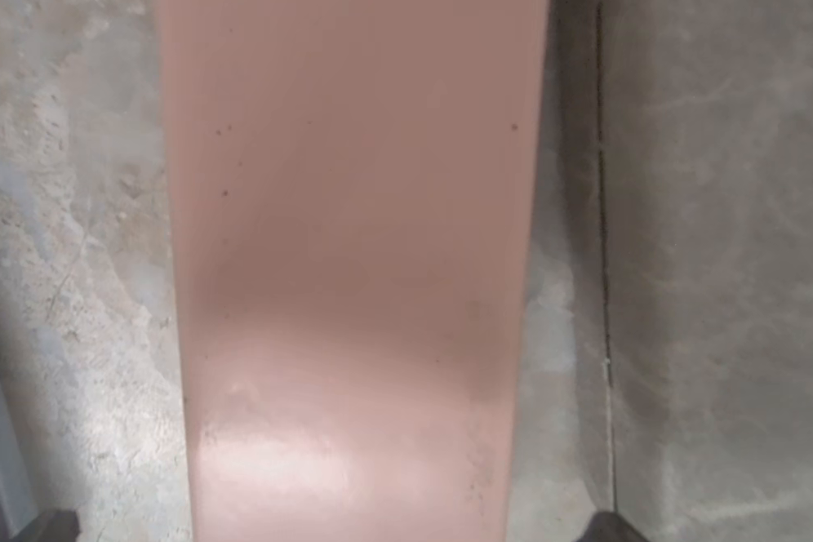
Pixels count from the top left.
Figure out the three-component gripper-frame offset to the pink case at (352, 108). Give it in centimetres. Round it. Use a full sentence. To bring the fingertips to the pink case at (352, 108), the gripper must move 0 centimetres to the right, 6 centimetres up and 3 centimetres forward.
